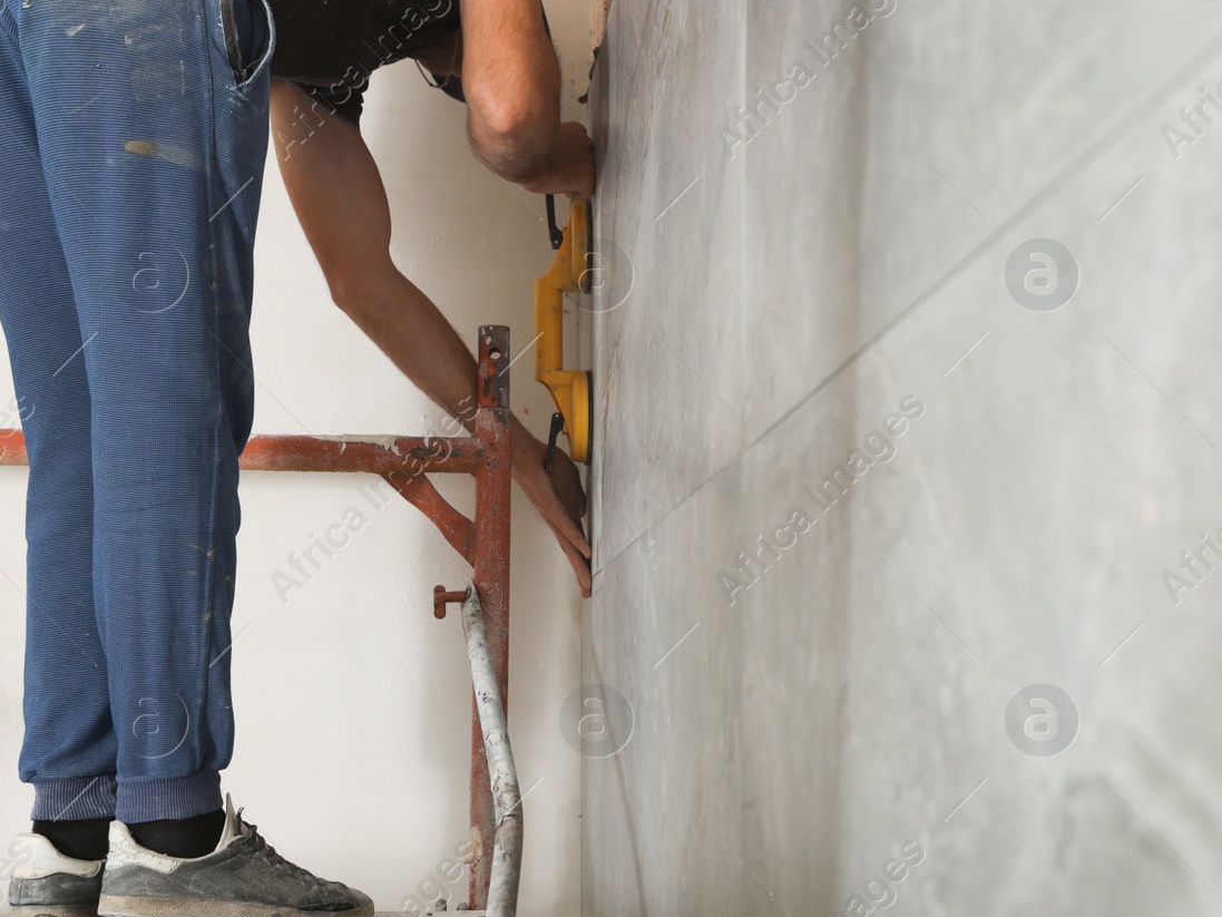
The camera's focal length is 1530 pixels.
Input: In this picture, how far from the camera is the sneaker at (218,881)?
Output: About 148.7 cm
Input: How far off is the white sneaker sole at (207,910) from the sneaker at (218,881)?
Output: About 2.8 cm
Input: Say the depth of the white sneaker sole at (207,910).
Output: About 148.1 cm
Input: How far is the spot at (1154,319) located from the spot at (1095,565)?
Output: About 12.1 cm
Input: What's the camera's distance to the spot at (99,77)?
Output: About 148.1 cm
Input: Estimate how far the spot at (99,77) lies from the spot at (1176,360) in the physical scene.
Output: About 120.4 cm
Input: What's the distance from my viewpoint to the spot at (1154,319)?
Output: About 72.2 cm
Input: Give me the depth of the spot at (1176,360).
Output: About 71.2 cm
